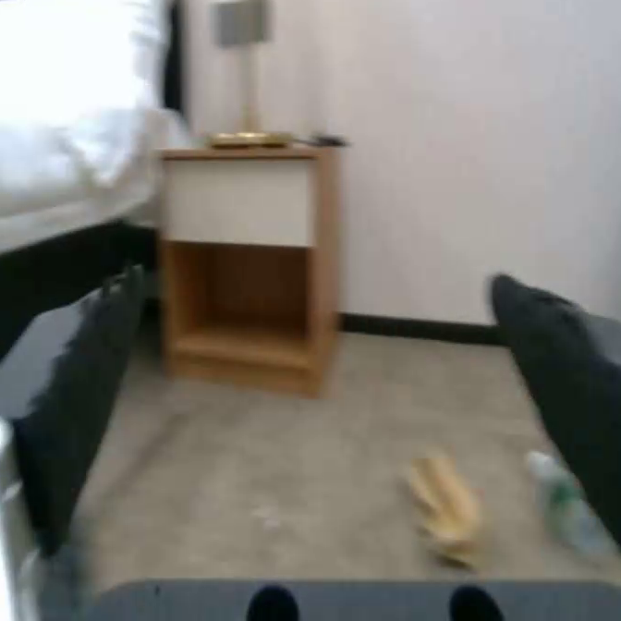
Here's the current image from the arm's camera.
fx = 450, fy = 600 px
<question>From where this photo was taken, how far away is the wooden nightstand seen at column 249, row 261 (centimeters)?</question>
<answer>Around 138.2 cm.</answer>
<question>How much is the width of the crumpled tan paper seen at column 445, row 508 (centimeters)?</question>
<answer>Around 10.5 cm.</answer>
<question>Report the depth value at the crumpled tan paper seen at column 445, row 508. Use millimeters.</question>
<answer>Around 676 mm.</answer>
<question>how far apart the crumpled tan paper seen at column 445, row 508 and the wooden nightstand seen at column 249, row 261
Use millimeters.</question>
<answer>Around 845 mm.</answer>
